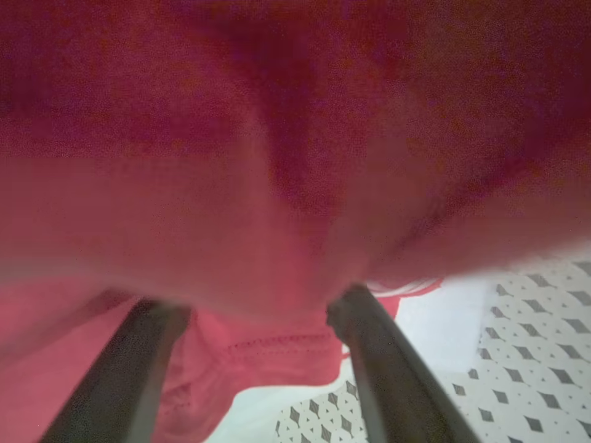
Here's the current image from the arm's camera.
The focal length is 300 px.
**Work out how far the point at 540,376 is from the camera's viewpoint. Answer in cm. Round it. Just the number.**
14

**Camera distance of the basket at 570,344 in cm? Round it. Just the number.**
12

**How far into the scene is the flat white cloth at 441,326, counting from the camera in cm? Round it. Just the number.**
16

